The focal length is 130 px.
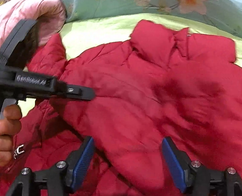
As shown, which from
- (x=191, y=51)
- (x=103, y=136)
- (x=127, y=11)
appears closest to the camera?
(x=103, y=136)

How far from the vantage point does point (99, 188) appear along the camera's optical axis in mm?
125

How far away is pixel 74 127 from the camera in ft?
0.529

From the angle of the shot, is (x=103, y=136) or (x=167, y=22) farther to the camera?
(x=167, y=22)

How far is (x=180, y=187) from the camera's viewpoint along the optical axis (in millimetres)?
61

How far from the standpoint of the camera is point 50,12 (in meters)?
0.458

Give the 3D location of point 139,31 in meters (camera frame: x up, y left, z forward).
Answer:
(0.160, -0.044, 0.289)

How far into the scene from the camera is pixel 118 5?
14.81 inches

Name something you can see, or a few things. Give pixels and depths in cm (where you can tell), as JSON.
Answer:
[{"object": "green sheet", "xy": [103, 26], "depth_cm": 42.9}, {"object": "red jacket", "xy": [178, 94]}]

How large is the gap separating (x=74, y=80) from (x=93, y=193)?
0.503ft

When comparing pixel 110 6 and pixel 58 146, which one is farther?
pixel 110 6

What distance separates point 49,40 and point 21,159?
30.9cm

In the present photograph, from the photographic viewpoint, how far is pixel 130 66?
0.259 metres

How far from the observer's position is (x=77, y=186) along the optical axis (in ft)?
0.212

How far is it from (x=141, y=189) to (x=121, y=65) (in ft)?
0.732

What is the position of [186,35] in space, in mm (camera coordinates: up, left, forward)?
(136, -140, 236)

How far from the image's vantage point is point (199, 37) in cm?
22.2

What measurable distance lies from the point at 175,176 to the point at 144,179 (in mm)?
43
